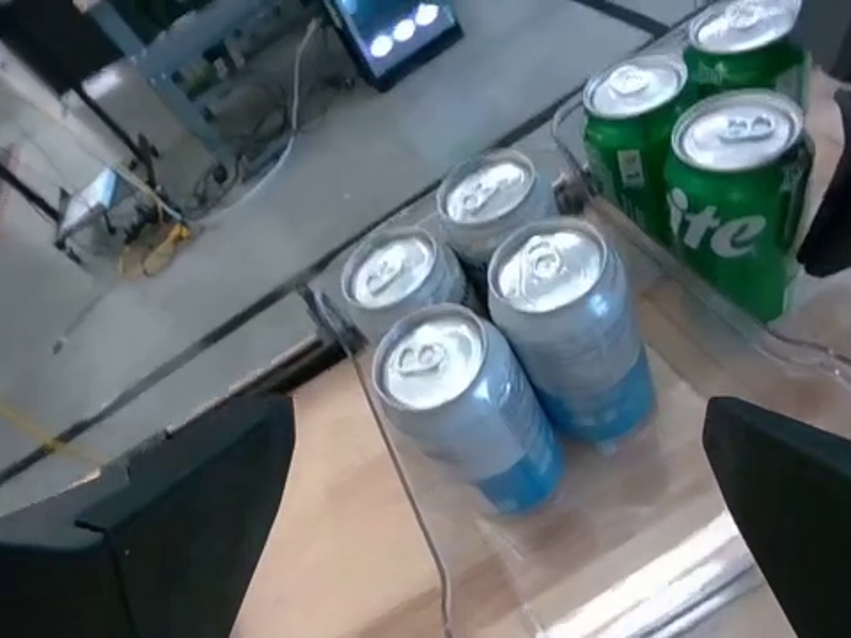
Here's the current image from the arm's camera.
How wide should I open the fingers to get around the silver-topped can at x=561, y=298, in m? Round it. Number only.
0.06
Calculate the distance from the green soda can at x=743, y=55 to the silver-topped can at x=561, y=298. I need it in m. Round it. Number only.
0.17
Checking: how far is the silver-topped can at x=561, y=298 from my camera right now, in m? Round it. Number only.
0.25
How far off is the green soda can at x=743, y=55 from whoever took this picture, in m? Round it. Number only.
0.29
